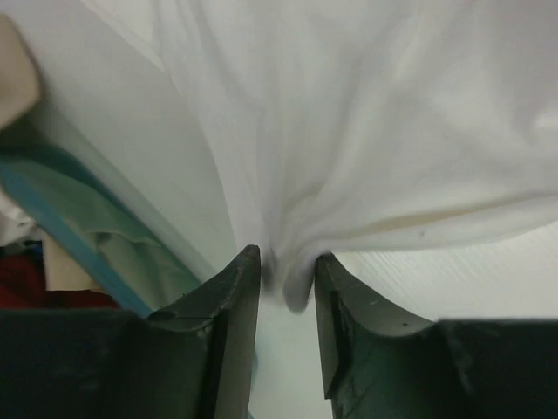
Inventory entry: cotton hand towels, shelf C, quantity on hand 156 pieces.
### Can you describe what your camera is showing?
A pale piece of cloth is bunched up at the tips of two black gripper fingers over a light surface, with a blurry jumble of teal, green, beige and red items at the left.

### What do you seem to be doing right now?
I seem to be gripping or picking up a piece of cloth.

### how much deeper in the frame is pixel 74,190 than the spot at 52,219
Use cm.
4.7 centimeters.

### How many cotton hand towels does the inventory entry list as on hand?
156 pieces

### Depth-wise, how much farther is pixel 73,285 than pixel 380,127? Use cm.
4.9 centimeters.

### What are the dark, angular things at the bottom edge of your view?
They are the fingers of my gripper.

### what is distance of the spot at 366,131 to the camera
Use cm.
20.9 centimeters.

